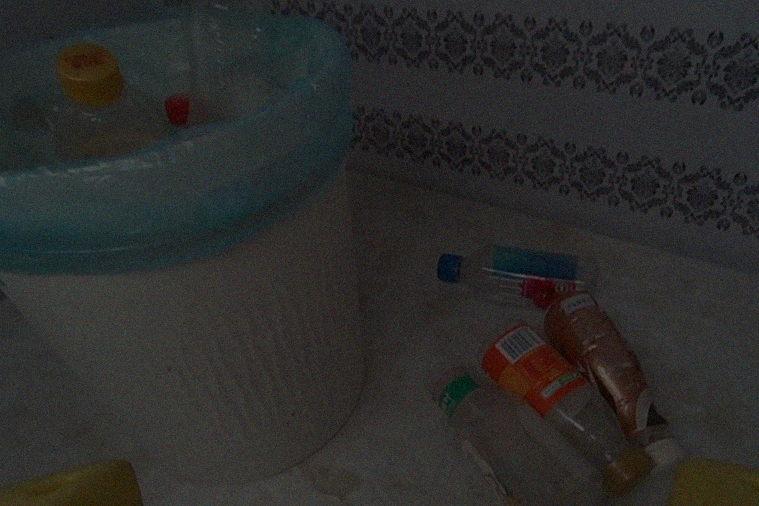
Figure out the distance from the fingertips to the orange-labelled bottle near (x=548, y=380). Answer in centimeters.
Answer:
35.4 centimetres
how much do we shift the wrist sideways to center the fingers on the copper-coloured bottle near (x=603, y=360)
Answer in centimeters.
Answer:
16.8 centimetres to the right
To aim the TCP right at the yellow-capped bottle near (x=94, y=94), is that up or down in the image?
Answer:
up
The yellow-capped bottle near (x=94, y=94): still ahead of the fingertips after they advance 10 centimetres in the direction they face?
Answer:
yep
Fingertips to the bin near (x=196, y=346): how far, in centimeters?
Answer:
25.1 centimetres
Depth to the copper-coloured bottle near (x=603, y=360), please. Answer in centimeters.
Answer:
44.3 centimetres
